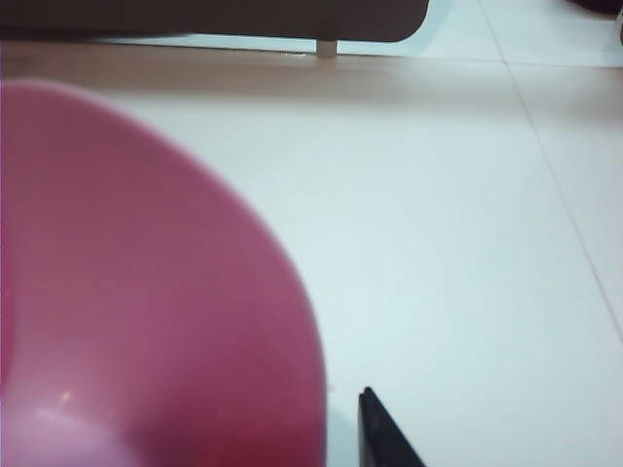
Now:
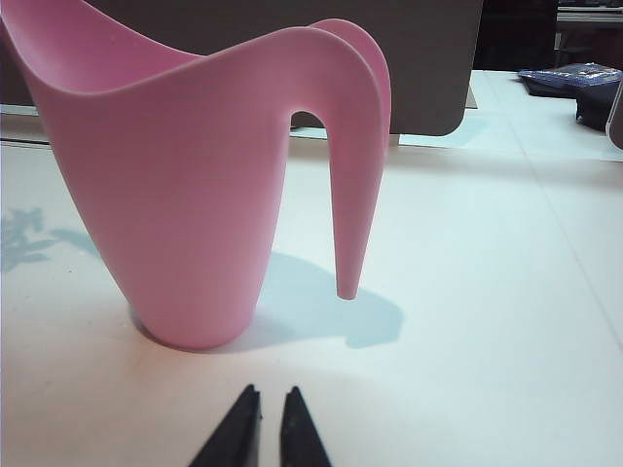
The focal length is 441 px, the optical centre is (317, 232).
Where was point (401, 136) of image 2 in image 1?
[339, 43]
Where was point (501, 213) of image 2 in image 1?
[486, 190]
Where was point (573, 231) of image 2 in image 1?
[583, 217]
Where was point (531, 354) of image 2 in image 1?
out of view
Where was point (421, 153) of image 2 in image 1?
[369, 71]
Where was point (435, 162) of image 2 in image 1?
[389, 89]
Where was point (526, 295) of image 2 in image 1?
[535, 371]
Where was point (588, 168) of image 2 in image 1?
[587, 86]
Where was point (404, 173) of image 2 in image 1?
[348, 116]
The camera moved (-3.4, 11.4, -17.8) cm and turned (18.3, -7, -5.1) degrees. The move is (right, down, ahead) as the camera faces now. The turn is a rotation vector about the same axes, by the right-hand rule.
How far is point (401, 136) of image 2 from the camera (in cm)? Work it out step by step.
In image 1: (339, 43)
Lens distortion: small
With the camera's turn undone = (339, 43) rotated by (-18.3, 7, 5.1) degrees = (400, 197)
Shift in y = 197 - 136 = 61 px
Pixels from centre = 197 - 232 = -35 px
Depth = (focal length * move down - pixels from centre * move ahead) / shift = (441 * 11.4 - (-35) * (-17.8)) / 61 = (5027.4 - 623) / 61 = 4404.4 / 61 = 72.2 cm
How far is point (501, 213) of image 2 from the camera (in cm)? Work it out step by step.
In image 1: (486, 190)
Lens distortion: small
With the camera's turn undone = (486, 190) rotated by (-18.3, 7, 5.1) degrees = (554, 354)
Shift in y = 354 - 213 = 141 px
Pixels from centre = 354 - 232 = 122 px
Depth = (focal length * move down - pixels from centre * move ahead) / shift = (441 * 11.4 - 122 * (-17.8)) / 141 = (5027.4 - (-2171.6)) / 141 = 7199 / 141 = 51.1 cm
